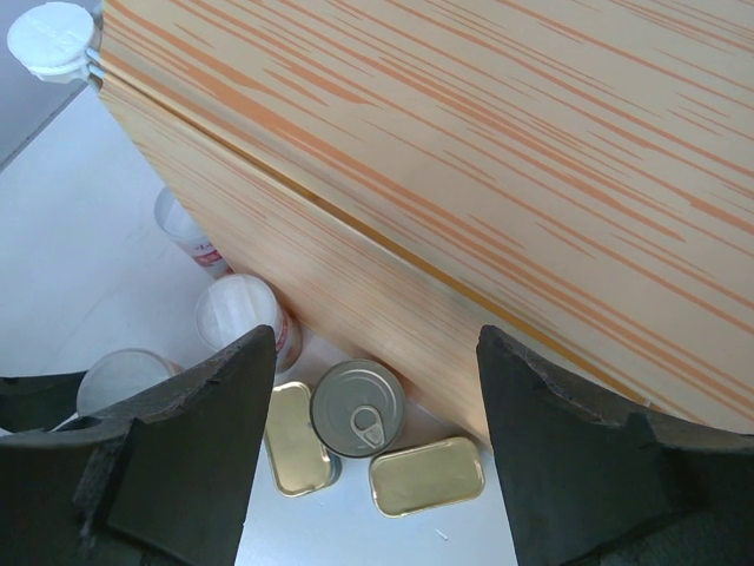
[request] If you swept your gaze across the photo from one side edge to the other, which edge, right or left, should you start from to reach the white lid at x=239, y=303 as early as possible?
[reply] left
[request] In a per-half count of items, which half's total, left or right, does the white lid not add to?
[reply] right
